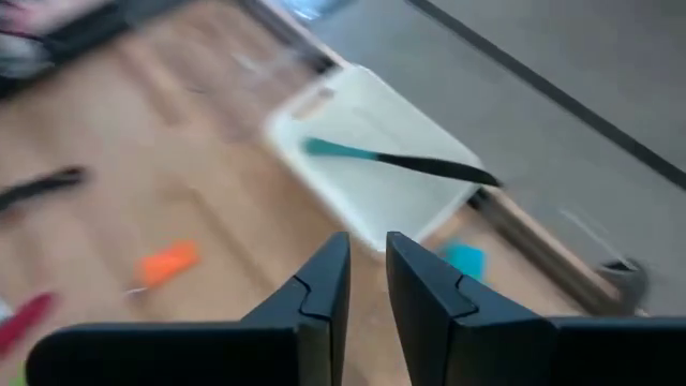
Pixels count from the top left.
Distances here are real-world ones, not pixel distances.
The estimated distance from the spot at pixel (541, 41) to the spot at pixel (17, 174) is 175.5 cm.
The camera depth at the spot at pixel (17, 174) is 44.2 cm.
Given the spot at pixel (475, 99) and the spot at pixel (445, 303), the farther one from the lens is the spot at pixel (475, 99).
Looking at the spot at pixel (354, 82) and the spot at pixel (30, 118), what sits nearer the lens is the spot at pixel (354, 82).
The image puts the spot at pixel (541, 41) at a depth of 148.3 cm.
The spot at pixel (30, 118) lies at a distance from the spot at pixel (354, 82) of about 45.1 cm.
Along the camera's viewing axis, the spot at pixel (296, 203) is 41.7 cm out.
